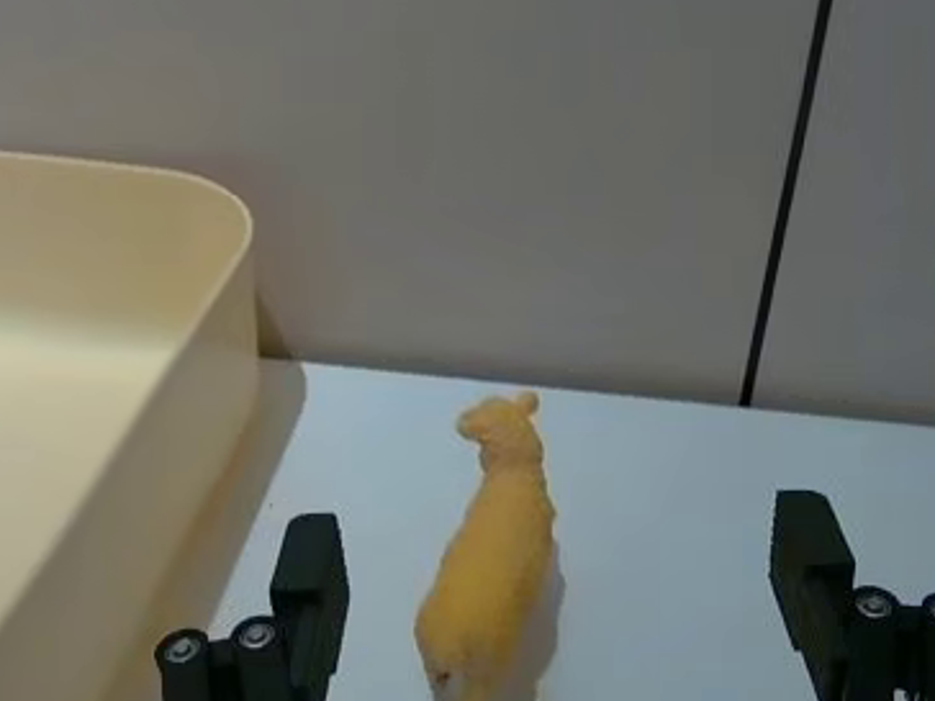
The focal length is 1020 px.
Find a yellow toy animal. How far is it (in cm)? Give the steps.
Pixel: (494, 568)
Endpoints: (444, 562), (544, 583)
Apparent span = √((544 - 444)² + (583 - 562)²) = 102 px
Actual span ≈ 2.8 cm
Depth = focal length · actual span / apparent span = 1020 · 2.8 / 102 = 28.0 cm
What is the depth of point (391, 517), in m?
0.348
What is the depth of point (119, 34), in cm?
34.5
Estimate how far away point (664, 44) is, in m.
0.323
